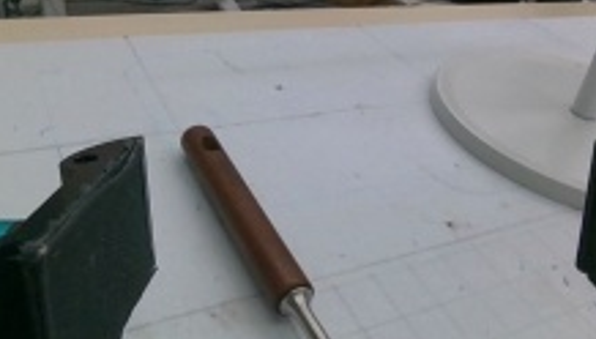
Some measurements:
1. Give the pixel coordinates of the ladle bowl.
I don't see the ladle bowl anywhere in the frame.
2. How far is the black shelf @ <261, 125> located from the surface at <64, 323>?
I can't answer that: there isn't a black shelf in the photo.
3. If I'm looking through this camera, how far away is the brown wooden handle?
Estimated at 25.9 centimetres.
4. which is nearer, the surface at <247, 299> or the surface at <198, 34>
That would be the surface at <247, 299>.
